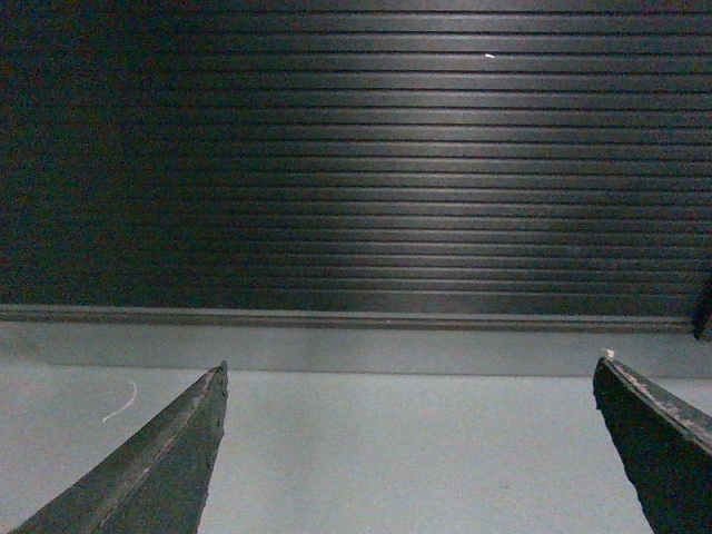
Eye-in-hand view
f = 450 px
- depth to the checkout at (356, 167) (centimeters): 63.0
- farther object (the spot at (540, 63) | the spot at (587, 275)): spot at (587, 275)
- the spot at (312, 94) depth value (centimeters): 58.9
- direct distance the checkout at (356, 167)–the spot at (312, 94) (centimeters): 11.3
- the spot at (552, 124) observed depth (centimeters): 59.9
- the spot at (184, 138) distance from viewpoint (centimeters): 61.2
